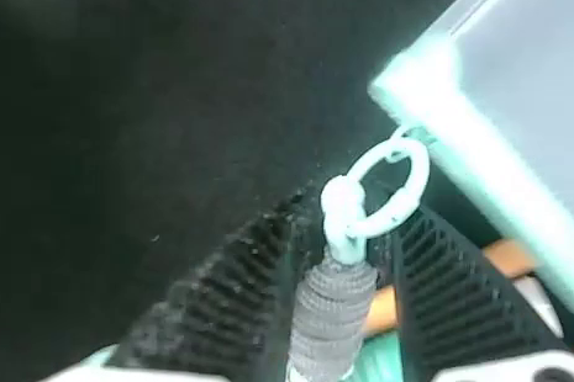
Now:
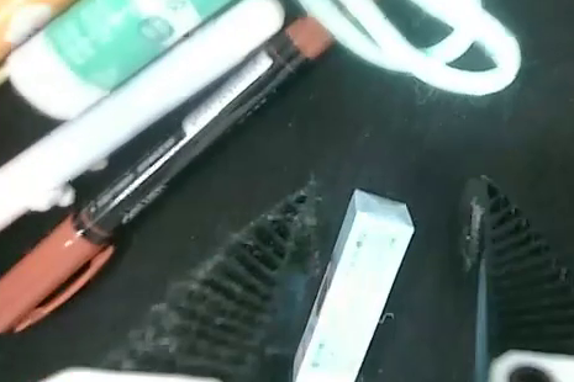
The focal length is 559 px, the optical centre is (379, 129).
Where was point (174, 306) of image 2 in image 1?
on the gripper
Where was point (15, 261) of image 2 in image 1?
out of view
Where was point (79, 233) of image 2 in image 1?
out of view
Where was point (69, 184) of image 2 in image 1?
out of view
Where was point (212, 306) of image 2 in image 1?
on the gripper
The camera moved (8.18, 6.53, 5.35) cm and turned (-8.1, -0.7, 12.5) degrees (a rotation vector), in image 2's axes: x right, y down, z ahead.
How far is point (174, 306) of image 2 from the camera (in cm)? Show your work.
Same point in image 1: it moves with the camera, so can't triangulate
Depth by eye ≈ 9.3 cm
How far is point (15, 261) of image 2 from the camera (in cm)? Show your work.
Same point in image 1: out of view, so can't triangulate
Depth by eye ≈ 16.0 cm
